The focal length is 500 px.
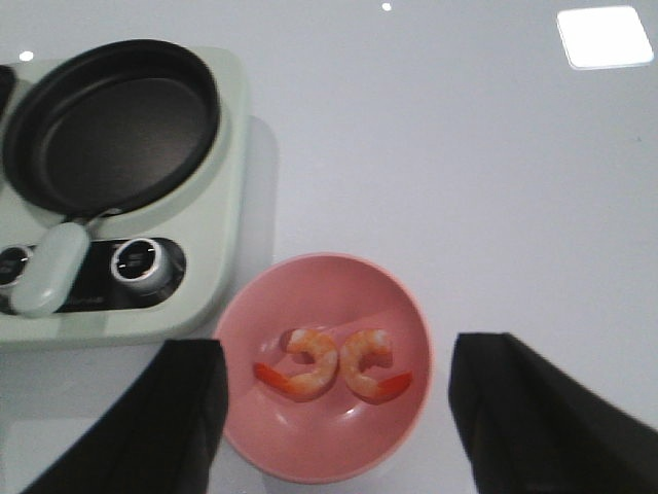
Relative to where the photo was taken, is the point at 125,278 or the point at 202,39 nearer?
the point at 125,278

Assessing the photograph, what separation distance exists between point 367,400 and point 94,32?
0.481 meters

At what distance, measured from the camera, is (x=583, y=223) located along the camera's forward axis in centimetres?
38.7

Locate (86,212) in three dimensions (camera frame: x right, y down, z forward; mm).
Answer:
(-164, -15, 350)

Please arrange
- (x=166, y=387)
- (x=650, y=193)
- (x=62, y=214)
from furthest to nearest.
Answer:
(x=650, y=193)
(x=62, y=214)
(x=166, y=387)

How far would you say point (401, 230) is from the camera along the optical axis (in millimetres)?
401

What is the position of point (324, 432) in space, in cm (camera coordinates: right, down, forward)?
(-0.1, 12.4, 31.9)

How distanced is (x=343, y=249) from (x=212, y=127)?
0.135 m

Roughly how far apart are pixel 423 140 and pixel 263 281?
0.203 meters

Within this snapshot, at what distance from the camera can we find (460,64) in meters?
0.479

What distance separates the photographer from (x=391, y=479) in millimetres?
316

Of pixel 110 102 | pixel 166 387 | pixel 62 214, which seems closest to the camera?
pixel 166 387

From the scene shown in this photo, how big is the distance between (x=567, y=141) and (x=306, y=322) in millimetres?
265

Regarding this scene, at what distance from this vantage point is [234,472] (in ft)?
1.074

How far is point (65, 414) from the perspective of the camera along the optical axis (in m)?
0.357

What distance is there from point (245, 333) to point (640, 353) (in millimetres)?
261

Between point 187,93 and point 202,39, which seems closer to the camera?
point 187,93

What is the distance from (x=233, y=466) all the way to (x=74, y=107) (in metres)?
0.309

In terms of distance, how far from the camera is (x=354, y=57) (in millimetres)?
498

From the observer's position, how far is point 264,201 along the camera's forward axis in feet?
1.396

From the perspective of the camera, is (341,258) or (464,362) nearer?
(464,362)

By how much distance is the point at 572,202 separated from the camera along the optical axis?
0.397 metres

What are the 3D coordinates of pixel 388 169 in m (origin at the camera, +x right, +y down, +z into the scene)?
(0.053, -0.056, 0.430)
